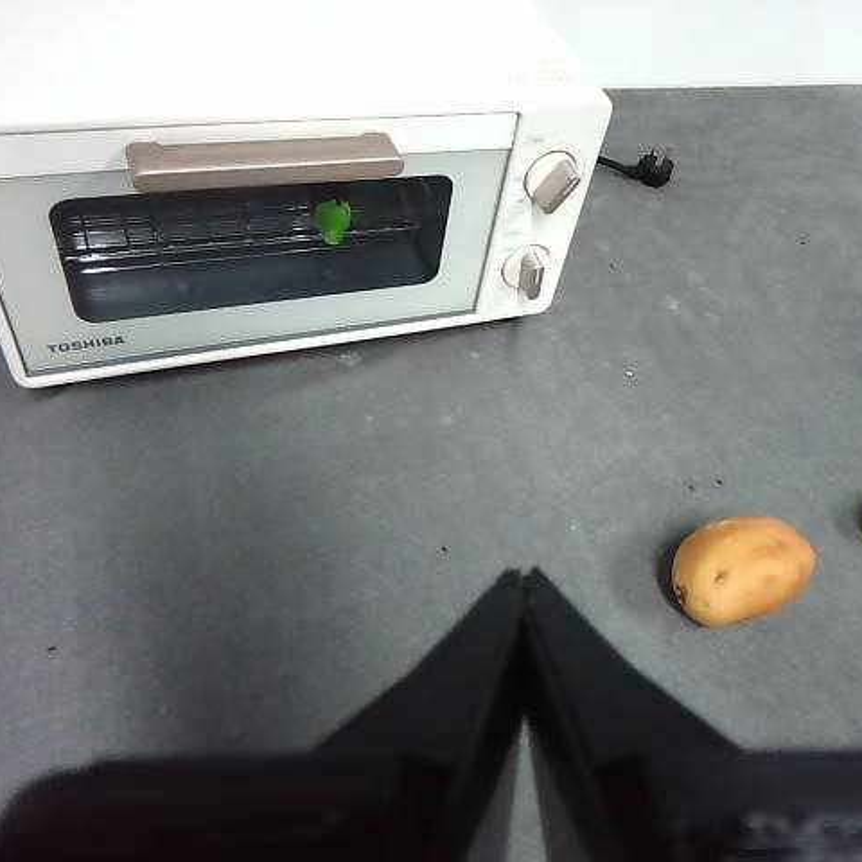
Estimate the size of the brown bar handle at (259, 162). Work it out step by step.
Actual size ≈ 13.0 cm
Edge pixels: (130, 167), (401, 157)
Size in the image = √((401 − 130)² + (167 − 157)²) = 271 px
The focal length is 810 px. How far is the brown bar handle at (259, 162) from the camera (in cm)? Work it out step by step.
Depth = focal length × actual size ÷ size in the image = 810 × 13.0 ÷ 271 = 38.9 cm
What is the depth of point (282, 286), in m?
0.521
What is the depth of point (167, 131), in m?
0.396
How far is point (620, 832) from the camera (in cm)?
6.2
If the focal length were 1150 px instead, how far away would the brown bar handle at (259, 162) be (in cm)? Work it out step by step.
Depth = focal length × actual size ÷ size in the image = 1150 × 13.0 ÷ 271 = 55.2 cm
